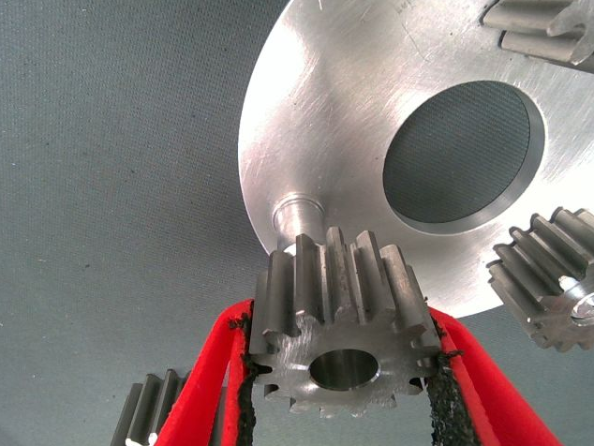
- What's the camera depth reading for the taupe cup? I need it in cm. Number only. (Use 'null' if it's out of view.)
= null
- please estimate depth for the bare pin
I need it in cm. Number only. (Use 'null' if it's out of view.)
= 11.1
- Would the plate seen at (352, 120) be farther from the viewpoint than point (280, 427)? Write 1 for yes and 0 for no. (Use 'null' if it's out of view.)
= 0
- Estimate how far from the lens the smaller gear seen at (339, 329) is. I need it in cm. Number only. (Use 'null' if it's out of view.)
= 7.1
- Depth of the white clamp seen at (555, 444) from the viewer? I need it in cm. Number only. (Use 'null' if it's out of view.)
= null
- Distance of point (102, 402) from the lens? I need it in cm. Number only.
= 17.7
- Quick one: depth of point (51, 102)? I need it in cm. Number only.
= 10.2
